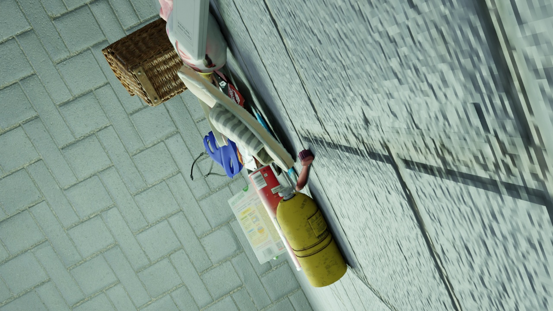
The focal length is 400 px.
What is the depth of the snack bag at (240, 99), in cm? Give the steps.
Edges: (225, 75), (251, 171)
Actual size parallel to the image plane ≈ 20.7 cm
Size in the image = √((251 - 225)² + (171 - 75)²) = 99 px
Distance = focal length × actual size / size in the image = 400 × 20.7 / 99 = 83.6 cm
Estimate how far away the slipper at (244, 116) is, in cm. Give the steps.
Edges: (177, 74), (294, 165)
Actual size parallel to the image plane ≈ 24.9 cm
Size in the image = √((294 - 177)² + (165 - 74)²) = 148 px
Distance = focal length × actual size / size in the image = 400 × 24.9 / 148 = 67.3 cm
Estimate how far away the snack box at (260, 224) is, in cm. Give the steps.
Edges: (239, 191), (274, 259)
Actual size parallel to the image plane ≈ 17.1 cm
Size in the image = √((274 - 239)² + (259 - 191)²) = 76 px
Distance = focal length × actual size / size in the image = 400 × 17.1 / 76 = 90.0 cm
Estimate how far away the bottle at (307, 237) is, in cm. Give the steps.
Edges: (284, 187), (332, 283)
Actual size parallel to the image plane ≈ 17.6 cm
Size in the image = √((332 - 284)² + (283 - 187)²) = 107 px
Distance = focal length × actual size / size in the image = 400 × 17.6 / 107 = 65.8 cm
